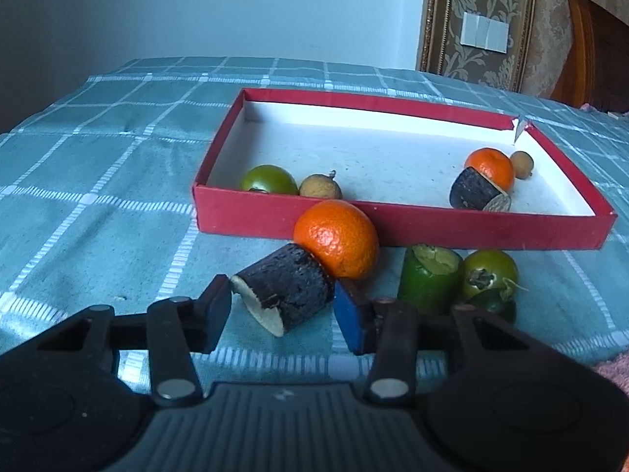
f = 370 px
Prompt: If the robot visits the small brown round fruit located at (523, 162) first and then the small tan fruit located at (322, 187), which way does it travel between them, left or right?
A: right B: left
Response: B

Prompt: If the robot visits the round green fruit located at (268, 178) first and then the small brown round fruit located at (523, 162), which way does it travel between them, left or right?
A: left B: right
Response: B

